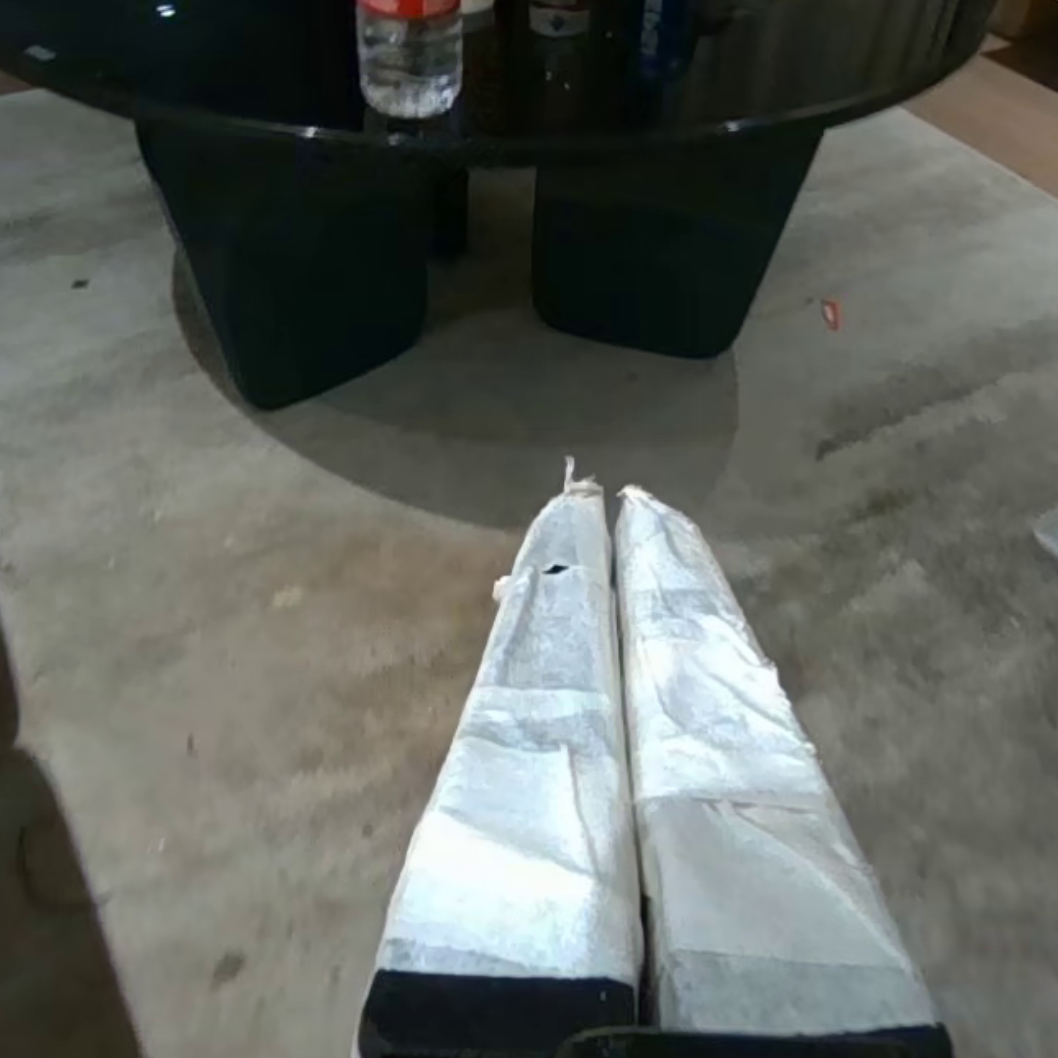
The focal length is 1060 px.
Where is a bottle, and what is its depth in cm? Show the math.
Location: (392, 56)
Edge pixels: (359, 46), (459, 44)
Apparent size = sqrt((459 - 359)**2 + (46 - 44)**2) = 100 px
Physical size ~ 6.3 cm
Distance = focal length * physical size / apparent size = 1060 * 6.3 / 100 = 66.8 cm
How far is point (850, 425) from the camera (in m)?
1.18
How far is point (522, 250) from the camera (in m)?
1.39
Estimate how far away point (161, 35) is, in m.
0.78
